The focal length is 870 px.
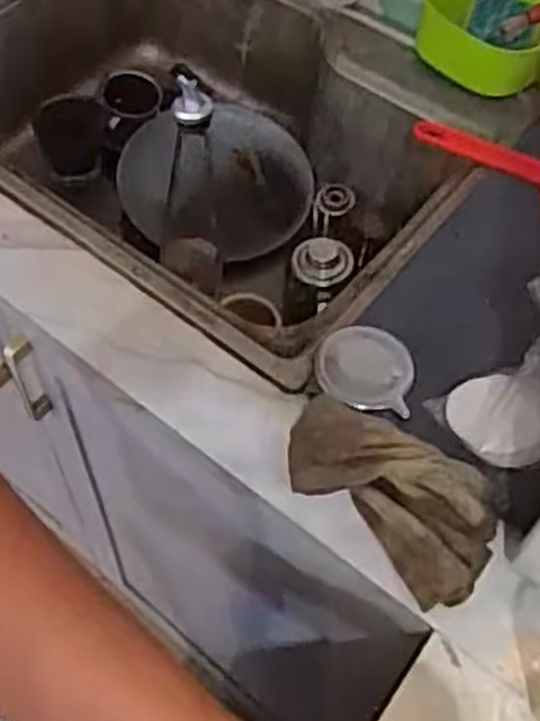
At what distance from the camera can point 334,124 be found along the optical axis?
940 mm

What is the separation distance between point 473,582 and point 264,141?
61.7cm

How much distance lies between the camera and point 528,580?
600 millimetres

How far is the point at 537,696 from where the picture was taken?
0.580m

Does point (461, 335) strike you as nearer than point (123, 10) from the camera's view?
Yes

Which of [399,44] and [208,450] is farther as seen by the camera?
[399,44]

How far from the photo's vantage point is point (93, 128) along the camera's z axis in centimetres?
99.6

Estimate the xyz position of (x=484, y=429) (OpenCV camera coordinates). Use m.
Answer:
(0.149, 0.046, 0.635)

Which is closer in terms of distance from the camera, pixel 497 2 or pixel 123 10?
pixel 497 2

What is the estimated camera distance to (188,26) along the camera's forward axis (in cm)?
103.7

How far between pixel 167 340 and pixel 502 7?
1.543 feet

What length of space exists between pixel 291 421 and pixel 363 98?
0.396 meters

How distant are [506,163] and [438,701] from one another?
0.453m

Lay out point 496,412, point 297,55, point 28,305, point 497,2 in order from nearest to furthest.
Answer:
point 496,412, point 28,305, point 497,2, point 297,55

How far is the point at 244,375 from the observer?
680 millimetres

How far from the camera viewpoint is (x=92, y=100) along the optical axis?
3.206ft

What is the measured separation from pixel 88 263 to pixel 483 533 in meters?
0.375

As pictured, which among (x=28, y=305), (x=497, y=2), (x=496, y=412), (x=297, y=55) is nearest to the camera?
(x=496, y=412)

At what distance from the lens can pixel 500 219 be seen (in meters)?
0.782

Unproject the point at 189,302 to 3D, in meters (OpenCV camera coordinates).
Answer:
(-0.066, -0.048, 0.712)

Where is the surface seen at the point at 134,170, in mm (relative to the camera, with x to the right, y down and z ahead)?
(-168, -235, 1049)

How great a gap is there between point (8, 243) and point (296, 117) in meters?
0.430

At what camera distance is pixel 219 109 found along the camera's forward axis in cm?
103.9
